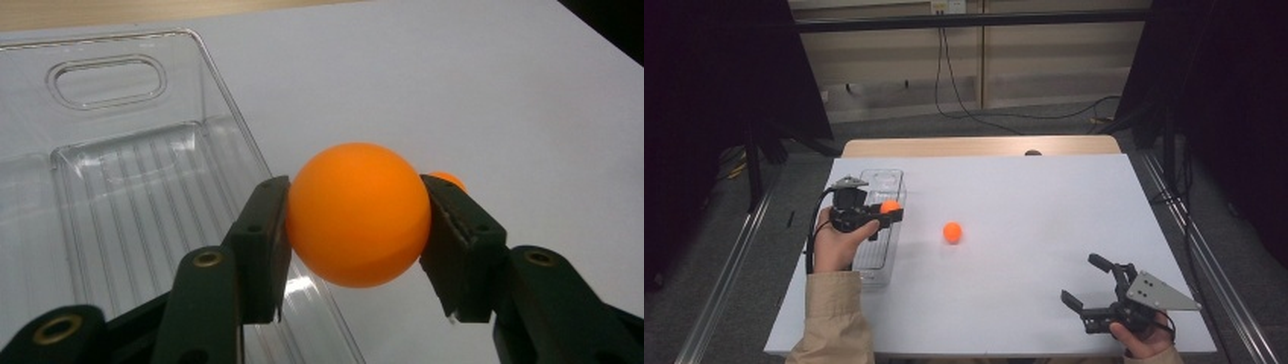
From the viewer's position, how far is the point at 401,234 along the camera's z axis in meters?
0.069

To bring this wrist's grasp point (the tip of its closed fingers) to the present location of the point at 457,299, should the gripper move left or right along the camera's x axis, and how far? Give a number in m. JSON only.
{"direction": "right", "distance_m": 0.020}

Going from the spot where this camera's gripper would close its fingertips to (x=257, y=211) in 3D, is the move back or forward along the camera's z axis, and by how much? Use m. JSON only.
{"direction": "back", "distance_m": 0.034}

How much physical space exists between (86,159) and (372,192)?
8.15 inches

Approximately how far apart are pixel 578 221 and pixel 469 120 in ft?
0.405

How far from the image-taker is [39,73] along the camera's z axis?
16.1 cm

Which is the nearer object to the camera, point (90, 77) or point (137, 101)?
point (90, 77)

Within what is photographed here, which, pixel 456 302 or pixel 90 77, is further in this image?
pixel 90 77

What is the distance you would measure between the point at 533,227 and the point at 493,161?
0.213ft

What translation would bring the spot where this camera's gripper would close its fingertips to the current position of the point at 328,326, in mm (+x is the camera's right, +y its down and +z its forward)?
(-6, 74, 72)

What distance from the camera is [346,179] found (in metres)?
0.067

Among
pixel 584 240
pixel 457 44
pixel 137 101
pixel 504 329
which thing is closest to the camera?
pixel 504 329

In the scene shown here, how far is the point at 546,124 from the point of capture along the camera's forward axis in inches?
13.26

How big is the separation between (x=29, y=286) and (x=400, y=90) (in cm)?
29.8

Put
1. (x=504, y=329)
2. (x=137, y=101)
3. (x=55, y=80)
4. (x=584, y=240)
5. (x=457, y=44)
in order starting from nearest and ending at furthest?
1. (x=504, y=329)
2. (x=55, y=80)
3. (x=137, y=101)
4. (x=584, y=240)
5. (x=457, y=44)

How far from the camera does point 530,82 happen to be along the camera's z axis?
374 mm

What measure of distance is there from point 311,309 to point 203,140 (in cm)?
13.5

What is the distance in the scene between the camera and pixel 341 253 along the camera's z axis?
6.8 centimetres

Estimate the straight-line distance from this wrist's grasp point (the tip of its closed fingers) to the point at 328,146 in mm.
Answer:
146

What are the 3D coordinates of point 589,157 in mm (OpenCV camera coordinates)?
(267, -25, 326)

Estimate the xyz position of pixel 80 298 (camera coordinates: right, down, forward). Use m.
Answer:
(-0.122, 0.059, 0.165)

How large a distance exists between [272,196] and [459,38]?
0.388 meters

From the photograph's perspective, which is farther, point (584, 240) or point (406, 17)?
point (406, 17)

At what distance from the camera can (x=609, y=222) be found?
0.929ft

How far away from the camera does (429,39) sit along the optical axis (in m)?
0.367

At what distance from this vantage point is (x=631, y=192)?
0.312 metres

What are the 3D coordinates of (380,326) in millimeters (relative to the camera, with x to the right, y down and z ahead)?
(34, 85, 192)
